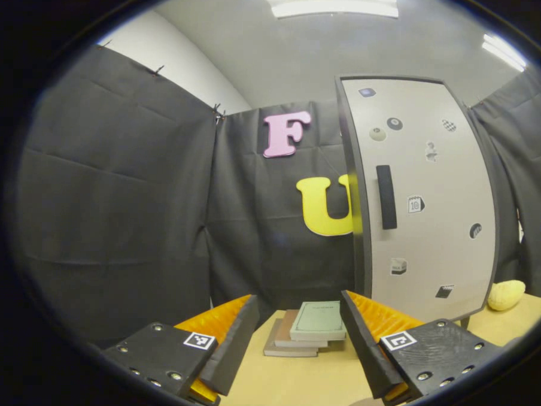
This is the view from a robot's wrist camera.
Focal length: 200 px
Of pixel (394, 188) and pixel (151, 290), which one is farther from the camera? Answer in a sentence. Pixel (151, 290) is more distant.
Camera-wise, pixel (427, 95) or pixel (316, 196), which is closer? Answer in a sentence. Pixel (427, 95) is nearer the lens.
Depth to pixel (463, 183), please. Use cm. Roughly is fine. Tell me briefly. Depth: 26 cm.
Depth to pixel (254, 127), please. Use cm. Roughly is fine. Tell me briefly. About 114 cm.
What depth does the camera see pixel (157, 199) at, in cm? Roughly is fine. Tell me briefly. Maybe 78 cm.
